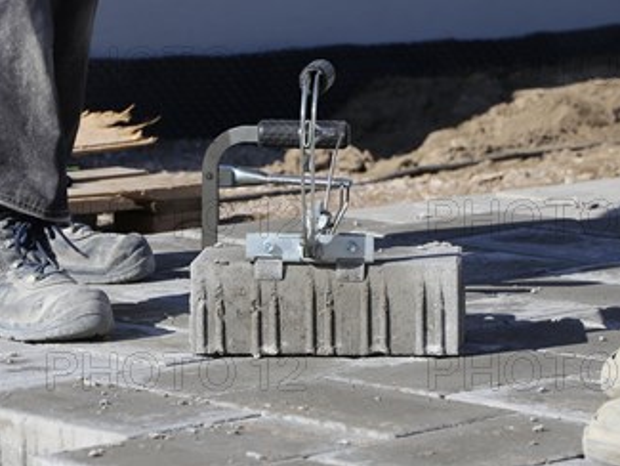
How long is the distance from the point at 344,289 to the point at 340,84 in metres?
9.26

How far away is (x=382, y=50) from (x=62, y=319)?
927 cm

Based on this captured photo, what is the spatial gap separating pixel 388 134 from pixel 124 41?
3.95 feet

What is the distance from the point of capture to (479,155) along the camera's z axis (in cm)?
1400

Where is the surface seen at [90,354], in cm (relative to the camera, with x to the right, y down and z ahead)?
(-43, 24, 680)

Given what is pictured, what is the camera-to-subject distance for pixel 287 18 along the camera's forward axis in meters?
15.6

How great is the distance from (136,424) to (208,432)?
144 mm

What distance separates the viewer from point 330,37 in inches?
626

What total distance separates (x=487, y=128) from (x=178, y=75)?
55.1 inches

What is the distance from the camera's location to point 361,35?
1606cm

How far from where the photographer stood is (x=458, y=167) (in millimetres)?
13650

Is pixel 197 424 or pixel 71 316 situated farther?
pixel 71 316

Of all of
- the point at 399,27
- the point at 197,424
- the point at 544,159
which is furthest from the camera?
the point at 399,27

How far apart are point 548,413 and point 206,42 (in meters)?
9.50

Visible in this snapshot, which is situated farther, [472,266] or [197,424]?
[472,266]

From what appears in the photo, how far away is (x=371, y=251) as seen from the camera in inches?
262

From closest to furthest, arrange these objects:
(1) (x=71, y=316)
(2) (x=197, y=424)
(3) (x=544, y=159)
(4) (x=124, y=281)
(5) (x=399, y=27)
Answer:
(2) (x=197, y=424) → (1) (x=71, y=316) → (4) (x=124, y=281) → (3) (x=544, y=159) → (5) (x=399, y=27)

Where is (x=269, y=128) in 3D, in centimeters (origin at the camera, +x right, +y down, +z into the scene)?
(-8, -22, 730)

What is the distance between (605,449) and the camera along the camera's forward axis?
519 centimetres

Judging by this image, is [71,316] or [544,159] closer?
[71,316]

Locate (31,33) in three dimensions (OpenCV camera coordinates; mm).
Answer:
(-578, -414, 7184)

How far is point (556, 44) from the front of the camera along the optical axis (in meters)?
17.2

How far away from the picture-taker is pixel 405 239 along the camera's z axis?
907cm
